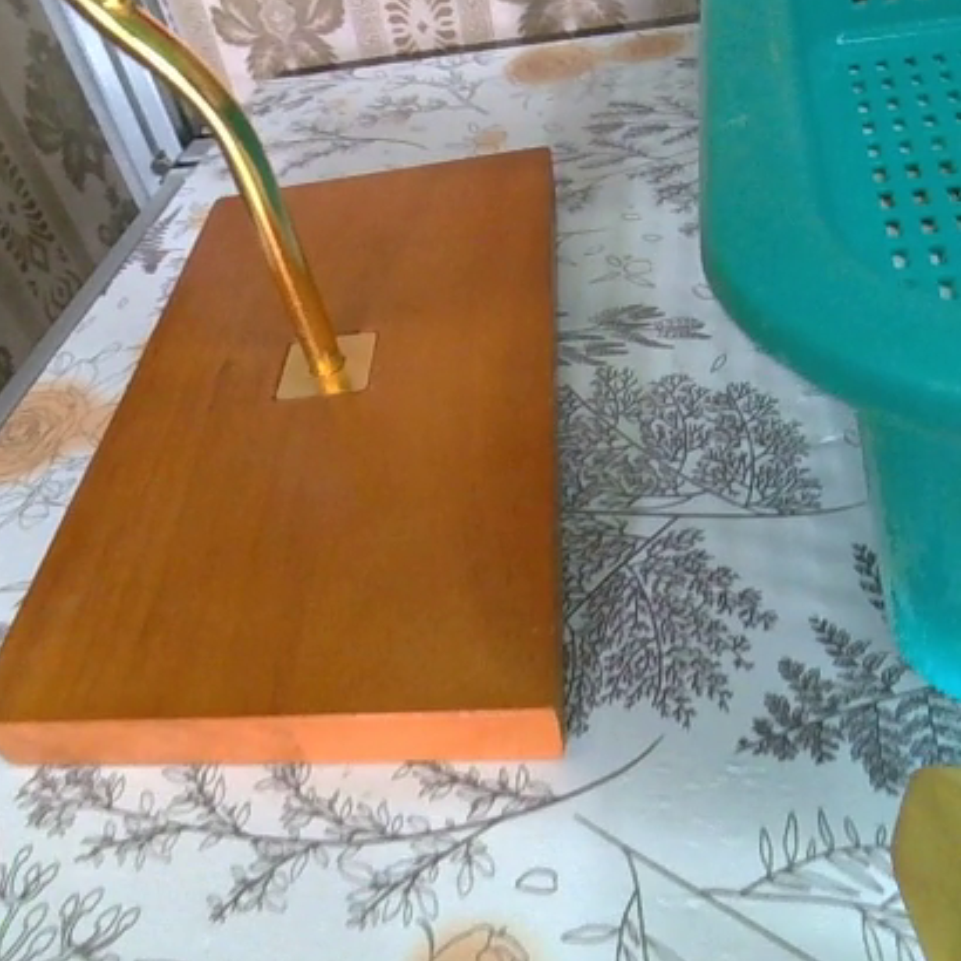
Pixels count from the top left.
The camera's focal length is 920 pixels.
Tell me the sideways distance I'd have to cover to line up with the orange wooden board at x=308, y=512. Measure in inches. Leave out the unit. Use signs: + is right.

-1.1

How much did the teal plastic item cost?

Can't tell from the photo.

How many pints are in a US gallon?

There are eight pints in a US gallon.

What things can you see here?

A wooden board with a curved golden metal rod, a teal plastic item with holes, part of a yellow object, and a surface printed with plants.

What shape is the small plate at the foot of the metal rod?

Square with rounded corners.

